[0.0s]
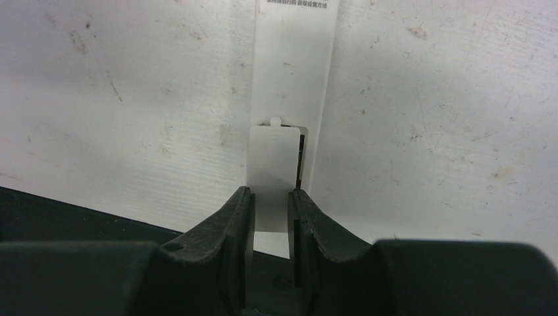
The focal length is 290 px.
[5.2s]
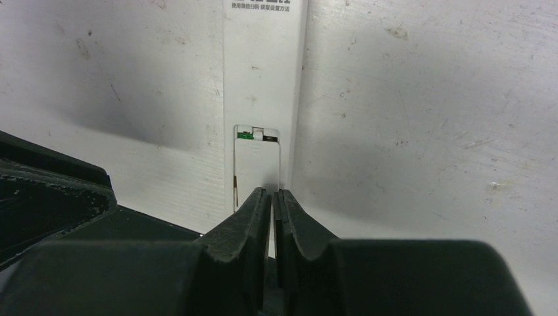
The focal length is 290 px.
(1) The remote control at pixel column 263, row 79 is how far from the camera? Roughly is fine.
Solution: ~0.13 m
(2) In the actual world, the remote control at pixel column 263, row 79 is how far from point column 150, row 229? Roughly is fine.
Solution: ~0.15 m
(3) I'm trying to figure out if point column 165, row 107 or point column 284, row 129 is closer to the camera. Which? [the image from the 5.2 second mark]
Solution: Point column 284, row 129
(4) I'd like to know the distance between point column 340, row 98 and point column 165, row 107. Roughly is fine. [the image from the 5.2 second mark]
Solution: ~0.10 m
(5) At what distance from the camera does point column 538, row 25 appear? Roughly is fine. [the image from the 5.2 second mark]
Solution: ~0.12 m
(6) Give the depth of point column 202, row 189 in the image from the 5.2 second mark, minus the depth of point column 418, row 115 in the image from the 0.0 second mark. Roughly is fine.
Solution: 0.04 m
